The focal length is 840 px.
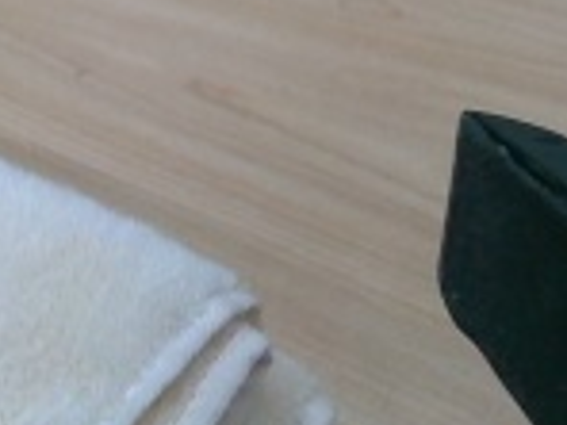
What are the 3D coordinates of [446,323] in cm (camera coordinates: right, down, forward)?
(3.8, 2.6, 21.7)

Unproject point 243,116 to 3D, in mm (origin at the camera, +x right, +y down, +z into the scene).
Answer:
(-13, -29, 250)

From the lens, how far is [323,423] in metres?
0.182

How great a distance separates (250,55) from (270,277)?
3.15 inches

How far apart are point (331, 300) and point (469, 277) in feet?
0.405

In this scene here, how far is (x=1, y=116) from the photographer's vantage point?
0.811 feet

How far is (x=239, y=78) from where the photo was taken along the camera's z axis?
26.0 centimetres

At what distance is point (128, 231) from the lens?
16.7 centimetres

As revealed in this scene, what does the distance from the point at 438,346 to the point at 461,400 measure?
1.3 cm

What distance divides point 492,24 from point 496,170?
0.199 meters

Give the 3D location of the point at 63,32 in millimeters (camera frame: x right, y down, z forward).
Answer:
(-74, -60, 268)

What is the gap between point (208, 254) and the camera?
0.224 metres

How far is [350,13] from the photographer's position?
0.277 m

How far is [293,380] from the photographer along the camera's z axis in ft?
0.605

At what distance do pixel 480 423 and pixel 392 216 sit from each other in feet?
0.185

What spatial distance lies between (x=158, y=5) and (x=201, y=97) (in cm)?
4.5

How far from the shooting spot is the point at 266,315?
215mm

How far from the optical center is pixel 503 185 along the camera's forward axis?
0.089 meters
